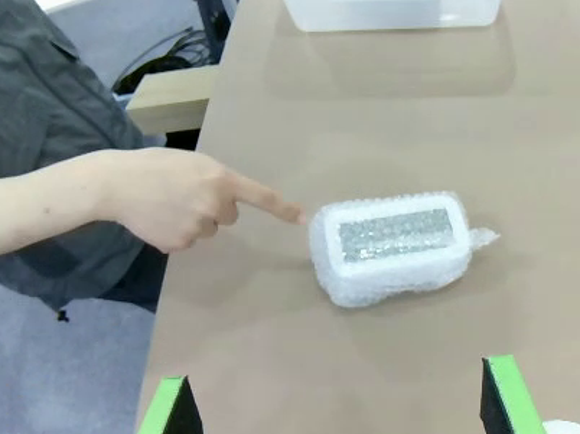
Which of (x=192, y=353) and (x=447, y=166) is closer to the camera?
(x=192, y=353)

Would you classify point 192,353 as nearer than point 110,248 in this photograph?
Yes

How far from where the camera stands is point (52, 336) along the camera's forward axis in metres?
1.724

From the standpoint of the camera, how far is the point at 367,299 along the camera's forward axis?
1.588 ft

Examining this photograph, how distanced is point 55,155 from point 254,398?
378mm

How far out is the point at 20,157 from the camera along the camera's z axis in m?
0.557

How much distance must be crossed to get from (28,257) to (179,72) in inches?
50.93

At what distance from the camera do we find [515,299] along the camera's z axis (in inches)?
19.12

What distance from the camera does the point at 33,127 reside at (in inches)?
22.50

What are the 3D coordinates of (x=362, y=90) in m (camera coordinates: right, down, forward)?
(0.093, -0.165, 0.664)

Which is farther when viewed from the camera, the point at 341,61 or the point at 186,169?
the point at 341,61

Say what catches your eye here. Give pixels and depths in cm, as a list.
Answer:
- tub (394, 7): 66.4 cm
- wrapped clock (390, 247): 47.6 cm

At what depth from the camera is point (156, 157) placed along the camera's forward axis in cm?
42.7

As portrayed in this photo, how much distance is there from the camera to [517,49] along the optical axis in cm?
64.8

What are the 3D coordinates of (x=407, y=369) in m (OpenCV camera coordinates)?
(0.111, 0.146, 0.477)

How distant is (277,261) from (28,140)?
0.328m

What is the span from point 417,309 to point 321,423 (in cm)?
14.7

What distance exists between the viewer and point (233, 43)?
767 millimetres
